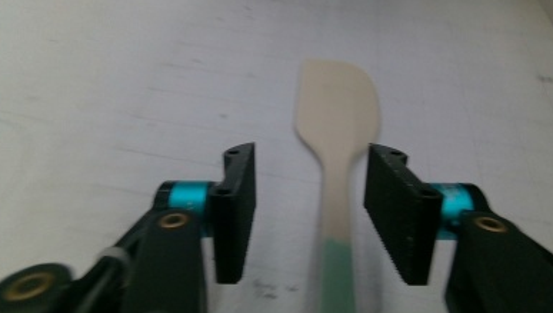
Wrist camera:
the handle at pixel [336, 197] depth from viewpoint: 5 inches.
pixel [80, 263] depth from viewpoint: 5 inches.
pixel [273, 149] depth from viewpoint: 6 inches.
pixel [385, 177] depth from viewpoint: 3 inches.
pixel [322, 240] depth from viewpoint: 5 inches.
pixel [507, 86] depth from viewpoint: 7 inches.
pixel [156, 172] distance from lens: 5 inches.
